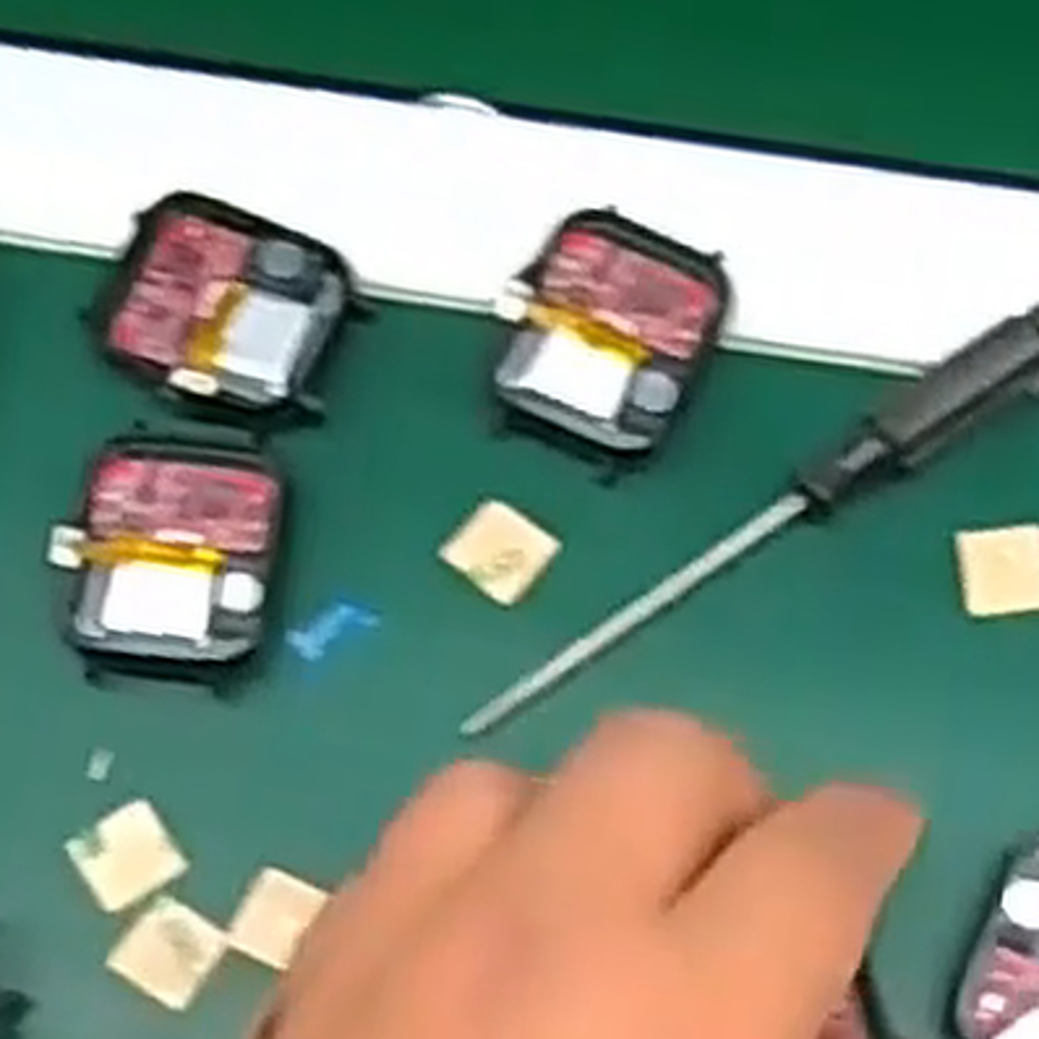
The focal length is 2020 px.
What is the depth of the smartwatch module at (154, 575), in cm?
36.0
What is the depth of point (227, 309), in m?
0.369
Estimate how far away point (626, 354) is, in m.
0.369
